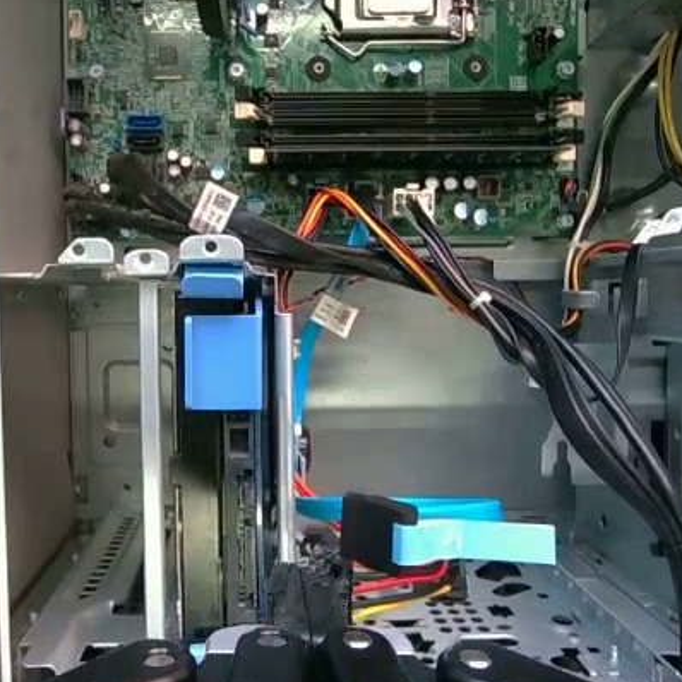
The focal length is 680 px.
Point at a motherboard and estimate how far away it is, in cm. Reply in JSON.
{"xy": [384, 53], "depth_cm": 32.3}
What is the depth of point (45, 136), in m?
0.290
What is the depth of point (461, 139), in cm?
31.9
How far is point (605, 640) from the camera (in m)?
0.238
